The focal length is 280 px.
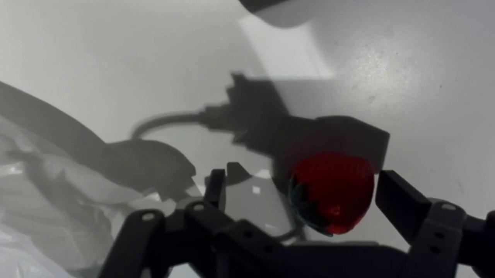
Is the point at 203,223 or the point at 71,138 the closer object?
the point at 203,223

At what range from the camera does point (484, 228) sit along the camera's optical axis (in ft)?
0.360

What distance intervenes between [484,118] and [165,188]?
0.653ft

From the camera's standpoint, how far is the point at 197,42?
0.156 meters

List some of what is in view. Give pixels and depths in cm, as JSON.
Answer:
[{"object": "strawberry toy", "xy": [340, 185], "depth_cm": 14.4}]

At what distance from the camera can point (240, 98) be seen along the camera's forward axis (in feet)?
0.544

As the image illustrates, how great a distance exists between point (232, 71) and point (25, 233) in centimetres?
13.1

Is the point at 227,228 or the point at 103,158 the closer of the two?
the point at 227,228

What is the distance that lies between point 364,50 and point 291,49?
39mm

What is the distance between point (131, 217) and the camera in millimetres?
107

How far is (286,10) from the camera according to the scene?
14.7 cm

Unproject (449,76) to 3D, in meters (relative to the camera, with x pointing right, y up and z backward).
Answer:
(0.109, 0.035, -0.155)

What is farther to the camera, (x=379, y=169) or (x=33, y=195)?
(x=379, y=169)

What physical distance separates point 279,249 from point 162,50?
0.409ft

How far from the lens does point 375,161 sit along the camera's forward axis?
0.177 meters

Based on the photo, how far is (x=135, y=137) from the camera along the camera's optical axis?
17.9cm

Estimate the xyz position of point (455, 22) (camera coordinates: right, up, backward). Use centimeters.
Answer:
(10.5, 6.1, -14.5)

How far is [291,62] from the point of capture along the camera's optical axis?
0.514ft
